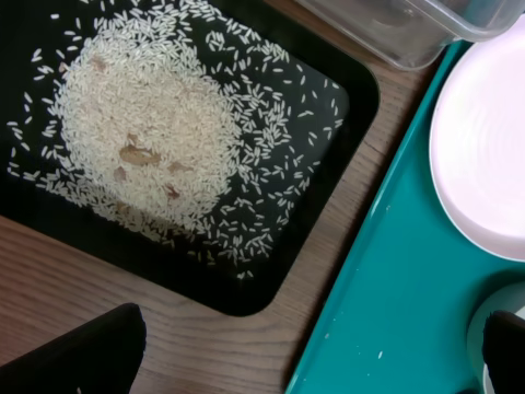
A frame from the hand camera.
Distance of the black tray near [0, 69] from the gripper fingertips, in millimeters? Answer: Roughly 273 mm.
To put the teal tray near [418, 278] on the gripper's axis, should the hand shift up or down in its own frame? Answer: You'd move down.
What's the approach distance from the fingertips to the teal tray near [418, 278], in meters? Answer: 0.164 m forward.
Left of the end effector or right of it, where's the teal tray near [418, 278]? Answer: Right for the teal tray near [418, 278].
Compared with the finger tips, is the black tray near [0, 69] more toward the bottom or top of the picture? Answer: The black tray near [0, 69] is closer to the top edge than the finger tips.
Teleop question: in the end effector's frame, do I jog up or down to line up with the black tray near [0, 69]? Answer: The gripper should go up.
